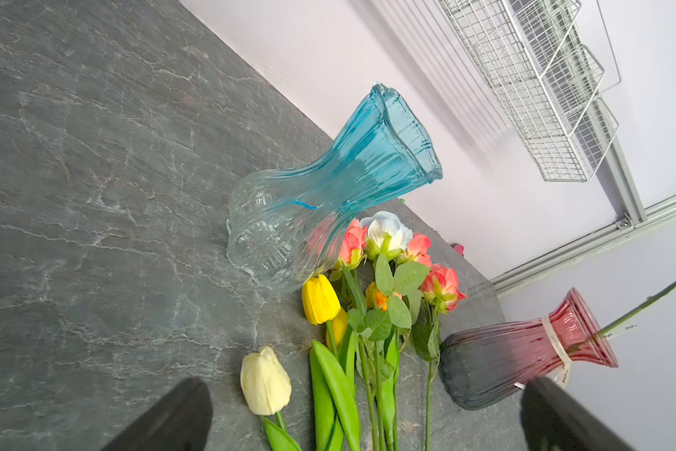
Knock the maroon vase at (490,357) into the teal-blue vase at (293,209): which way does the teal-blue vase at (293,209) go on camera, left or right?
left
After swapping the maroon vase at (490,357) with the teal-blue vase at (293,209), is the maroon vase at (490,357) on the left or right side of the teal-blue vase at (293,209), as seen by the camera?
left
If the lens is focused on the teal-blue vase at (293,209), should I tell the photographer to turn the focus nearer or farther to sharpen the maroon vase at (490,357)?
farther
